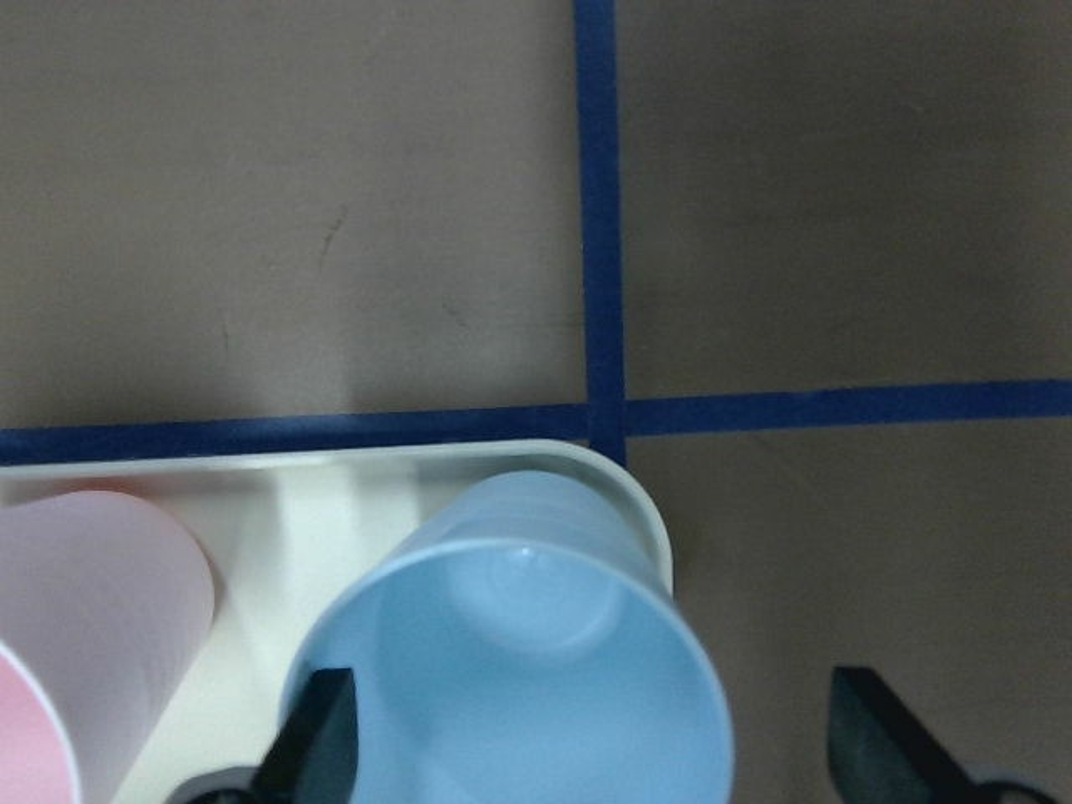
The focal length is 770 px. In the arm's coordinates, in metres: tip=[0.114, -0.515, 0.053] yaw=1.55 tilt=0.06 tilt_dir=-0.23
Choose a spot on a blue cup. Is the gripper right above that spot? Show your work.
Blue cup: at (530, 665)
Where the gripper would land: (588, 586)
Gap right in the image ≈ -0.016 m
Gap up in the image ≈ -0.020 m
Image right, in the arm's axes = (cos(yaw), sin(yaw)) = (cos(1.55), sin(1.55)) = (0.021, 1.000)
Image up, in the arm's axes = (-sin(yaw), cos(yaw)) = (-1.000, 0.021)
Move = gap right · image right + gap up · image up = -0.016 · (0.021, 1.000) + (-0.020) · (-1.000, 0.021) = (0.020, -0.016) m
Target = tip + move = (0.114, -0.515) + (0.020, -0.016) = (0.134, -0.531) m
Length of the move = √(0.020² + (-0.016)²) = 0.026 m
Lined up (within 0.02 m)? 0.026 ≥ 0.02, so no
